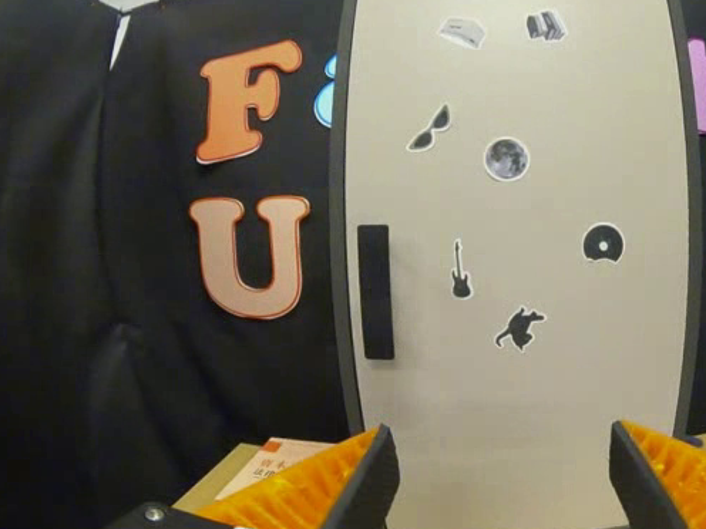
Compare point (134, 384) with point (513, 68): which one is closer to the camera?
Point (513, 68).
How far is point (335, 178) from where the picture was taken? (in centimetres)
41.8 centimeters.
Checking: how far is point (219, 17) from point (469, 297)? (in centimetres)
103.4 centimeters.
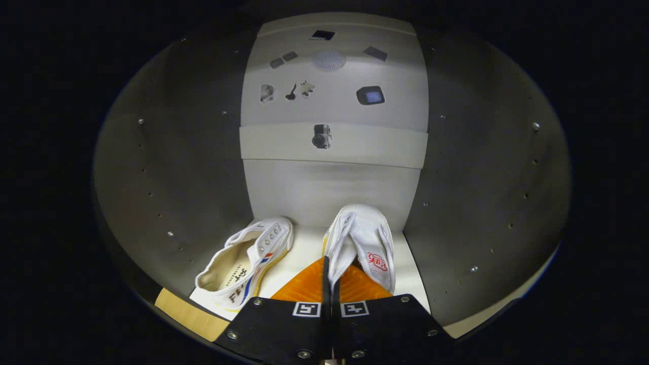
Compare point (194, 131) with point (289, 146): which one is closer to the camera?
Point (194, 131).
How far is point (230, 246) from where the picture was taken? (in centimetres)
18.9 centimeters.
Checking: how far is point (289, 146) from point (194, 131)? (in centimetres)
16.5 centimeters.
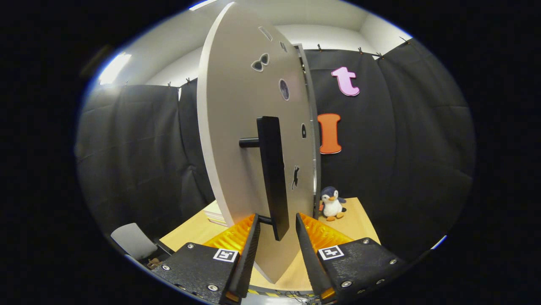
Compare point (277, 109) with point (255, 210): which one is closer to the camera?
Point (255, 210).
How far is point (309, 101) from where the picture was taken? (in centimetres)
36.9 centimeters.
Checking: how far is point (277, 109) from point (214, 212)? (in centimetres)
66.9 centimeters.
